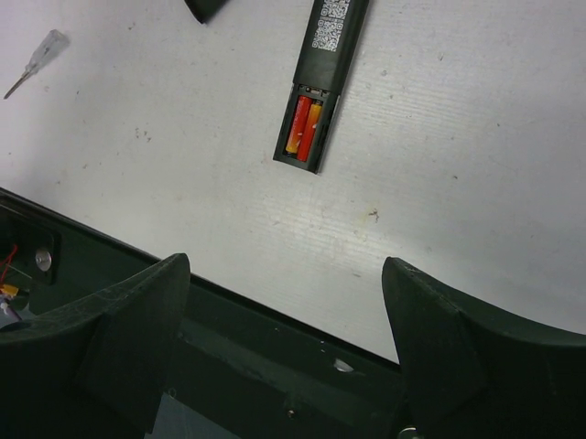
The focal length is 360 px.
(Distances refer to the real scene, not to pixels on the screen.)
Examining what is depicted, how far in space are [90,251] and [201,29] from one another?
0.269 metres

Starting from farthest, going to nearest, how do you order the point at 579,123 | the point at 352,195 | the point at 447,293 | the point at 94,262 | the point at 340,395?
the point at 94,262
the point at 340,395
the point at 352,195
the point at 579,123
the point at 447,293

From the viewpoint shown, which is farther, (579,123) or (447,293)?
(579,123)

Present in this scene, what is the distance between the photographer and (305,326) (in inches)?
12.04

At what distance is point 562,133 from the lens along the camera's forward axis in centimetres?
21.5

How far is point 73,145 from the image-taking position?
398 mm

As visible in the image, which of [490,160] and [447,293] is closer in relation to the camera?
[447,293]

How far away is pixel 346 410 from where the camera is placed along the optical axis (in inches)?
11.71

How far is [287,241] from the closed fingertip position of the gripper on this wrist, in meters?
0.153

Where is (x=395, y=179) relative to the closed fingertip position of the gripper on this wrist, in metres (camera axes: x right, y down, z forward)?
(0.078, -0.047, 0.110)

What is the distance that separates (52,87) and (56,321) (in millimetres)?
424

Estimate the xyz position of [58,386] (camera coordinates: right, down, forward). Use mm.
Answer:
(-42, 31, 65)

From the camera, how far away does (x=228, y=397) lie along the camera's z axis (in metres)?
0.347

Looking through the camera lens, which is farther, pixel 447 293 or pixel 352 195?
pixel 352 195

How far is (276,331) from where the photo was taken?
1.041 ft

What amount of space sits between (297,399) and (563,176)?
10.39 inches

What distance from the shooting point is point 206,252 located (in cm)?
33.9

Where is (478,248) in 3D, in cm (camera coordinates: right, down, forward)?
(12.7, 2.0, 24.2)

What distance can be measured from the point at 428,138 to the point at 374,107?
0.044 metres

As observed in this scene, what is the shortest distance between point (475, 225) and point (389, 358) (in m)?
0.119

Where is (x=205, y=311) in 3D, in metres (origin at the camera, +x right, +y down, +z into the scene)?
(-0.082, 0.090, 0.347)

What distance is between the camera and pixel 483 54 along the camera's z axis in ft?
0.745

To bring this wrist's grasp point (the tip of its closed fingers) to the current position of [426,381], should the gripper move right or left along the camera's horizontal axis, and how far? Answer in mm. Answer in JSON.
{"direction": "right", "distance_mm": 41}

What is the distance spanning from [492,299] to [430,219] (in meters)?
0.067

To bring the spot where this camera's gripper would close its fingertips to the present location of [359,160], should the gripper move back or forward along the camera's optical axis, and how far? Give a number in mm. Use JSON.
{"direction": "forward", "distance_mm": 119}

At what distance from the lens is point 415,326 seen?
0.109m

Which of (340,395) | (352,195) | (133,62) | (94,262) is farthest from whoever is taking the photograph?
(94,262)
